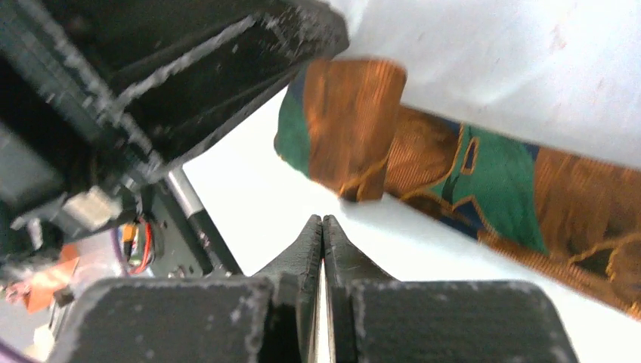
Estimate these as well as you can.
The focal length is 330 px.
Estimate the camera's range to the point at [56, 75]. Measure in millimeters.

About 67 millimeters from the camera.

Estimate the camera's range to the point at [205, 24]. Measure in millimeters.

About 88 millimeters from the camera.

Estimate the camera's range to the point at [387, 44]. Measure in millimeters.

About 119 millimeters from the camera.

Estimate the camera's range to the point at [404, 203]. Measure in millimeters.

About 131 millimeters from the camera.

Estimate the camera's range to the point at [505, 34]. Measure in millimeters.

About 97 millimeters from the camera.

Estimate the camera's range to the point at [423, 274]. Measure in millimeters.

About 137 millimeters from the camera.

